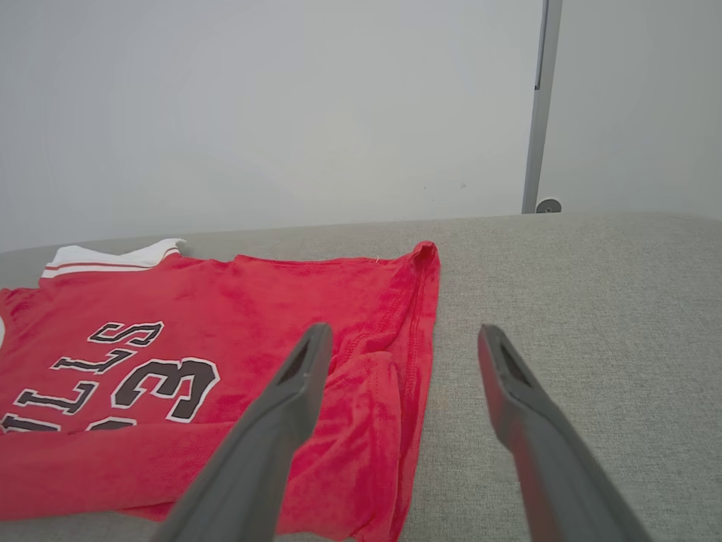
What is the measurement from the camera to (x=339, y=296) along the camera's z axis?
304mm

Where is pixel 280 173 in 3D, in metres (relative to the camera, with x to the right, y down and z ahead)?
(-0.133, -0.163, 0.633)

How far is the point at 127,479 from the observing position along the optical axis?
0.669ft

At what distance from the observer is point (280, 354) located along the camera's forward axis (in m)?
0.262

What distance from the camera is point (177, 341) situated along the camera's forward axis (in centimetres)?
29.4

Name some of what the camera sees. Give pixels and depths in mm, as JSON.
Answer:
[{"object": "hem", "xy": [414, 362], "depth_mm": 237}]

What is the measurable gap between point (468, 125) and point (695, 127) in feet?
1.078

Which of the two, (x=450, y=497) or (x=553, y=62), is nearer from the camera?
(x=450, y=497)

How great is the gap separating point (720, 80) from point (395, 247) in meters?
0.515

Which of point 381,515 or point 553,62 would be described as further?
point 553,62

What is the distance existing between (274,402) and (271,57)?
56.8 centimetres

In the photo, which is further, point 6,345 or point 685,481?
point 6,345

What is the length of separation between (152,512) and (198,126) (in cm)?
55.3

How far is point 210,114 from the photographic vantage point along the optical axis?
23.16 inches

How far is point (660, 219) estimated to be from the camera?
13.22 inches

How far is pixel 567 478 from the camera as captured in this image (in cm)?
6.1

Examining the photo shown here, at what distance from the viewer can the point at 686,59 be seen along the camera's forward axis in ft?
1.419

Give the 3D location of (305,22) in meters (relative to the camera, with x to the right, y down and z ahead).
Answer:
(-0.074, -0.334, 0.498)
